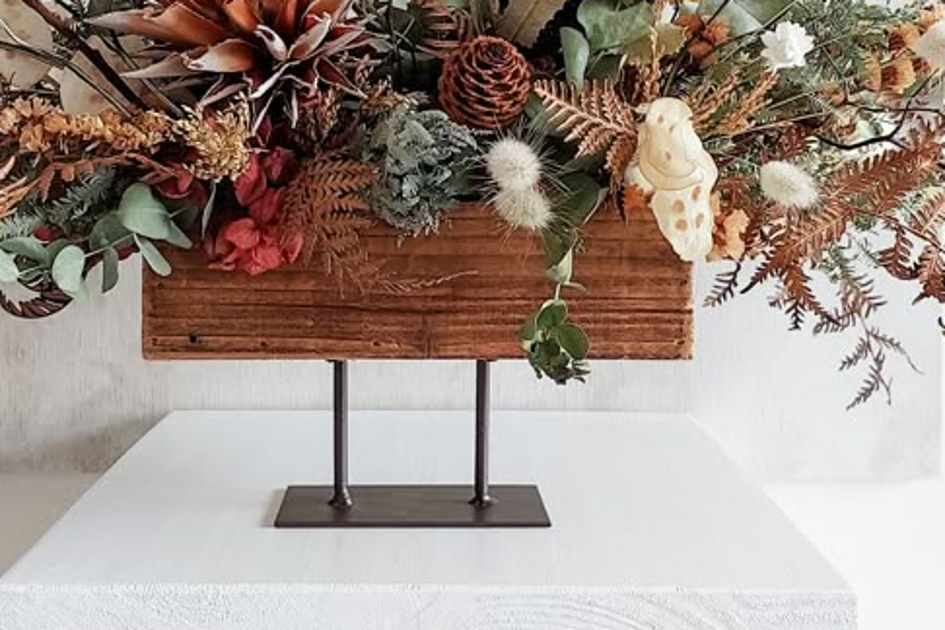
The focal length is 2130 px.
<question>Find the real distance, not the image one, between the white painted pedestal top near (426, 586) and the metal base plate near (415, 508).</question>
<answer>13.0 cm</answer>
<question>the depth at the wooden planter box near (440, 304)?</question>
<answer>113.1 cm</answer>
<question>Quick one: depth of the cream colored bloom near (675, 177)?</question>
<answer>102.9 cm</answer>
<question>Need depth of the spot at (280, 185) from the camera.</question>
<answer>110.8 cm</answer>
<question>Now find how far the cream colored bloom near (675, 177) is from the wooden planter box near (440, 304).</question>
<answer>16.7 cm</answer>
